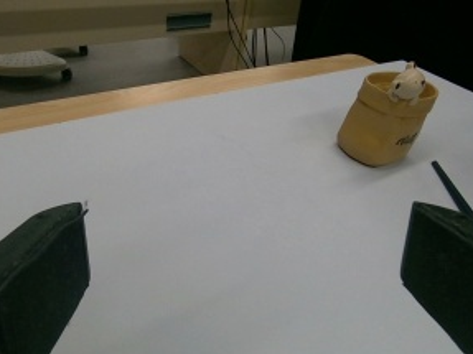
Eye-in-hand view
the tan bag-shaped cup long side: 10.3 cm.
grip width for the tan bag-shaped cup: 7.1 cm.
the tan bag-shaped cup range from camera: 34.4 cm.
